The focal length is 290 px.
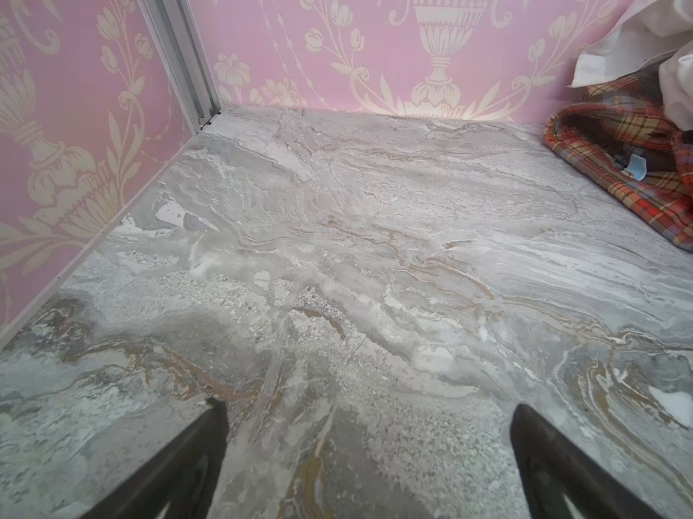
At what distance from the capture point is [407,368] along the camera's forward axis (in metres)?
0.165

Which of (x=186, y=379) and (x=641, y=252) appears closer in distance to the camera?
(x=186, y=379)

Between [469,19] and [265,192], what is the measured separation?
0.967ft

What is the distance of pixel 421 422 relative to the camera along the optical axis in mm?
147

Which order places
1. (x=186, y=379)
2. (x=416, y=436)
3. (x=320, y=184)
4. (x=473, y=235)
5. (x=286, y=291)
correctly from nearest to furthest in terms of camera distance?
(x=416, y=436) < (x=186, y=379) < (x=286, y=291) < (x=473, y=235) < (x=320, y=184)

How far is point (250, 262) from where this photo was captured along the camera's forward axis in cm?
22.0

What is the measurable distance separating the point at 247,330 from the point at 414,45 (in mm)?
356

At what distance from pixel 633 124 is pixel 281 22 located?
1.292ft

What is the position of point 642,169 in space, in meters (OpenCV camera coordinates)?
(0.282, -0.080, 0.255)

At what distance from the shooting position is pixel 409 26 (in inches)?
13.12

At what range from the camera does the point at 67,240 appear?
28.8cm

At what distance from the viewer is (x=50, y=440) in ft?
0.502

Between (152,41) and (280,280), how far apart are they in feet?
1.130

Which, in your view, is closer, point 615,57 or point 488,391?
point 488,391

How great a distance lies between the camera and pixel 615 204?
0.808ft

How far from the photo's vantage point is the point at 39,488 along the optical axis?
141mm

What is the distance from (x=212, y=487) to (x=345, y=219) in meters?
0.186

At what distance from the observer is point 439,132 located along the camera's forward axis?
336 mm

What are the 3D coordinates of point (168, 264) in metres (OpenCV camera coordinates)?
(-0.127, 0.003, 0.221)

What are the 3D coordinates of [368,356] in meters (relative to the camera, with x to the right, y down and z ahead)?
(0.013, 0.053, 0.170)

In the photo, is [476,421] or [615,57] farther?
[615,57]

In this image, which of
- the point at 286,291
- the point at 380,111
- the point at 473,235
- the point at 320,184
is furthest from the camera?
the point at 380,111

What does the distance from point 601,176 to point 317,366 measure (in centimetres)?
30.1
